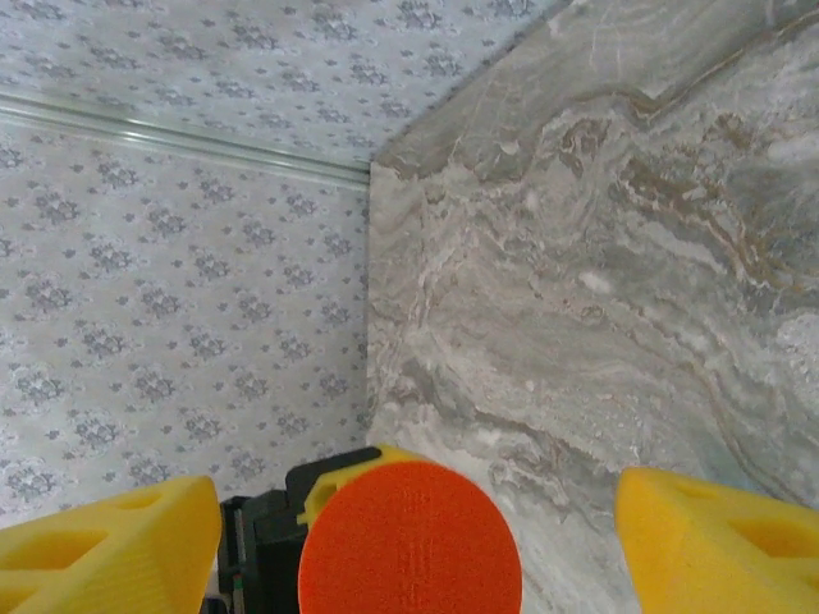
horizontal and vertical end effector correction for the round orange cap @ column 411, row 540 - 1 mm left, 23 mm down
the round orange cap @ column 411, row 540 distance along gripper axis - 10 mm
